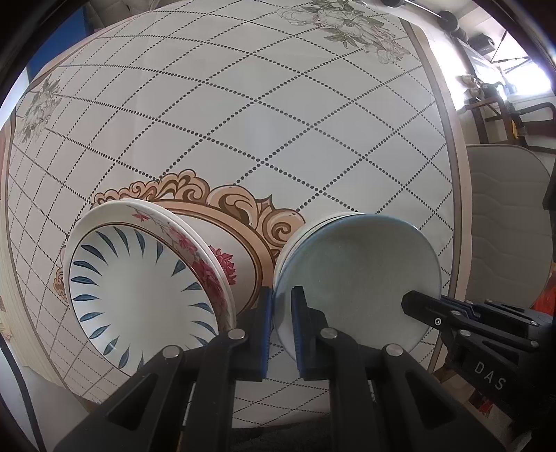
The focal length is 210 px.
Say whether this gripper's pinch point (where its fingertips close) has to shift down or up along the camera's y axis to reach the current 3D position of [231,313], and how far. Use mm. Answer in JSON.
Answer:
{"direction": "down", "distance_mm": 30}

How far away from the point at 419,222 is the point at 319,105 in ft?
0.602

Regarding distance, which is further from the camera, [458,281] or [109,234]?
[458,281]

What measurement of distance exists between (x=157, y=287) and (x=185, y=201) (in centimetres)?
8.8

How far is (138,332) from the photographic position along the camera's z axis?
0.182 meters

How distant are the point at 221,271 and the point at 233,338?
0.328ft

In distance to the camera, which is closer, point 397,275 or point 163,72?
point 397,275

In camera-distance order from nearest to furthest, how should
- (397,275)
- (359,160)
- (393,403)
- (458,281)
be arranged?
(393,403), (397,275), (359,160), (458,281)

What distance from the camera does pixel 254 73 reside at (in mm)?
178

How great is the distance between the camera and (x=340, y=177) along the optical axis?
0.674 ft

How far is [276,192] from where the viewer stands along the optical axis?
0.200m

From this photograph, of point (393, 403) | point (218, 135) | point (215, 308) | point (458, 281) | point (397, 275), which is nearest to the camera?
point (393, 403)

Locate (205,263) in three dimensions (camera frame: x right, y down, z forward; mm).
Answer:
(-58, 21, 160)

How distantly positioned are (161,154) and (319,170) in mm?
161

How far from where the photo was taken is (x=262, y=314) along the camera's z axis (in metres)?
0.095

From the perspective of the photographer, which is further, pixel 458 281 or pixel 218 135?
pixel 458 281

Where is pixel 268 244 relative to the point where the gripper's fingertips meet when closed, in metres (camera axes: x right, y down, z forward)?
(-0.010, -0.028, 0.076)

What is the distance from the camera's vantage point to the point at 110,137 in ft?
0.546

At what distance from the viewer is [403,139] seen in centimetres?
20.7

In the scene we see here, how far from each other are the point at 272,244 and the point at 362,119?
0.170 meters

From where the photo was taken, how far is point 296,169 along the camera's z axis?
20.0cm

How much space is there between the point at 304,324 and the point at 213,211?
145 mm

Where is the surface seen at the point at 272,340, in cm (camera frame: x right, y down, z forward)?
(-0.8, 11.9, 22.4)

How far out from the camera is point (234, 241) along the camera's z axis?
0.663 feet

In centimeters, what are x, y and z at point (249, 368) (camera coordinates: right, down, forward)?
(-1.1, 4.6, 6.4)

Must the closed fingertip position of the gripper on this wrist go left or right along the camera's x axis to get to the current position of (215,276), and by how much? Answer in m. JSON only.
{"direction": "left", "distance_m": 0.051}

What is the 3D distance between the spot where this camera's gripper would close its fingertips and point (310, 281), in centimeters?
3.8
